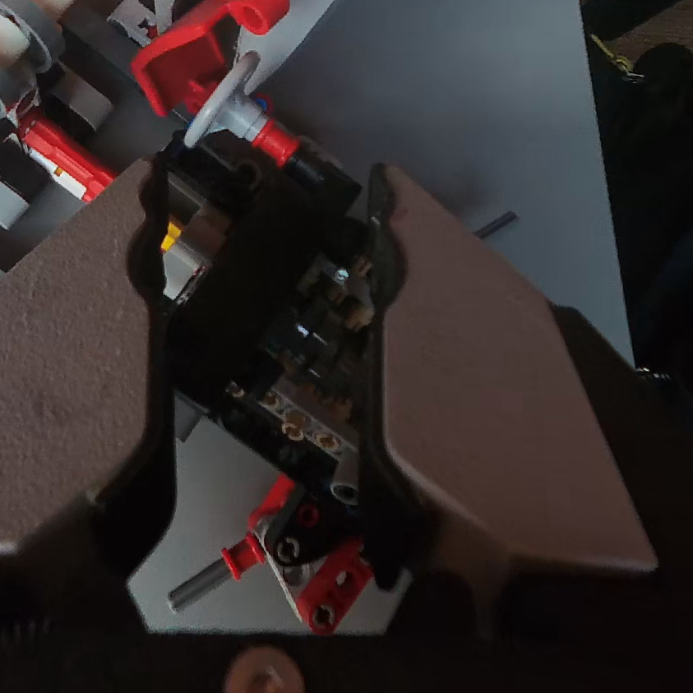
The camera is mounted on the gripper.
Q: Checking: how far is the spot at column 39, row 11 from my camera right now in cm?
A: 9.7
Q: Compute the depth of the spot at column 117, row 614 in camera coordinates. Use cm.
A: 6.1
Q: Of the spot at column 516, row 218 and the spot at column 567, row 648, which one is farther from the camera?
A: spot at column 516, row 218
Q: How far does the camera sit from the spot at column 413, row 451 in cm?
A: 7.7
